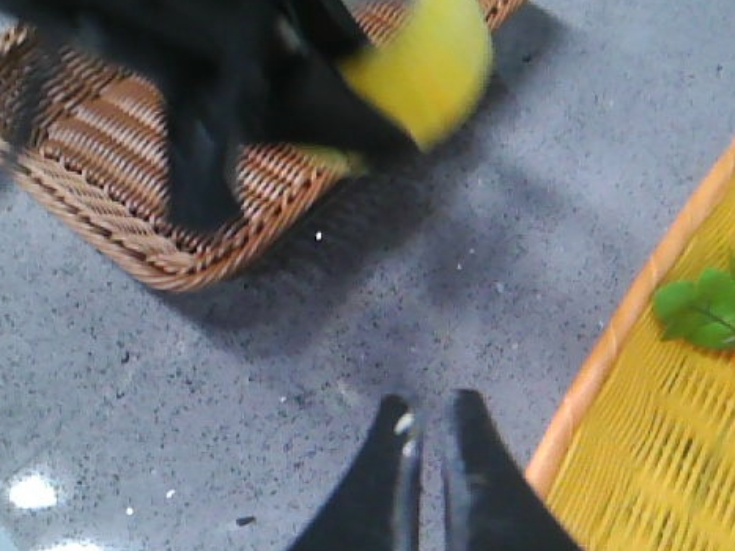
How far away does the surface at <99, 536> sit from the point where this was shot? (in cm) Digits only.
39.5
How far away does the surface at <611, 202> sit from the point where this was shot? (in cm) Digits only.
47.9
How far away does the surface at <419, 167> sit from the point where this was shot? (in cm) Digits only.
50.3
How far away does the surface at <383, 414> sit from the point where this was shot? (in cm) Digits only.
10.6
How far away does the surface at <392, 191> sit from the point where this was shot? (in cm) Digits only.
49.5
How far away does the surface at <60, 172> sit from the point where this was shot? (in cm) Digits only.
49.7
